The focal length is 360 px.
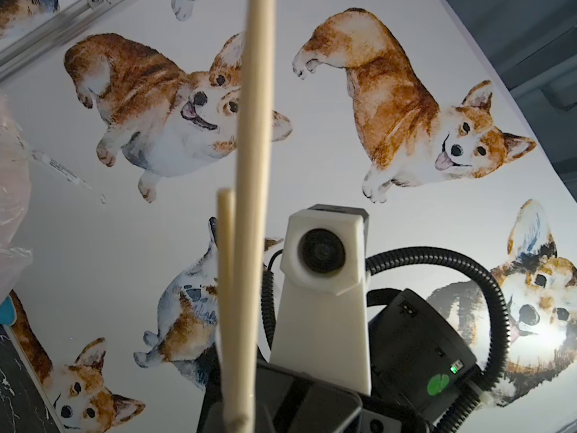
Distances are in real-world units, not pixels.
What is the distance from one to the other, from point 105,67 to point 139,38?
0.273ft

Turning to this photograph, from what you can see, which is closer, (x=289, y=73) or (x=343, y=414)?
(x=343, y=414)

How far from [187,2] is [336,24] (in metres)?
0.281

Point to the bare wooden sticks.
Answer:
[250,131]

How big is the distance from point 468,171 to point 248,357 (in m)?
0.710

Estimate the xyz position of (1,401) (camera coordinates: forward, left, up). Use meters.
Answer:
(0.425, 0.385, -0.233)

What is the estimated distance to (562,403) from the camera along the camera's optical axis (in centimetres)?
66.5

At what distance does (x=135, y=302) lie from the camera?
1.974 ft

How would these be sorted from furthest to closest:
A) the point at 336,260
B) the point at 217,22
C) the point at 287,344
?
the point at 217,22 → the point at 287,344 → the point at 336,260

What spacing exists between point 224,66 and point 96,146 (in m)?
0.275

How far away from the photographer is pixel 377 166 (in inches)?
26.65

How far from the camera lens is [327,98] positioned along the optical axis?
0.677m

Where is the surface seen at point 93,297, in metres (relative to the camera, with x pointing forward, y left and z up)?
(0.593, 0.350, -0.137)

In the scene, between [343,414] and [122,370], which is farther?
[122,370]

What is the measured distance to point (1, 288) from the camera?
0.228 m

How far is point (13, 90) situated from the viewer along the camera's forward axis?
60.2 centimetres

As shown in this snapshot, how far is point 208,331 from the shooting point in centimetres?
61.2

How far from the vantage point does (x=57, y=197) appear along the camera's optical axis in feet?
1.968
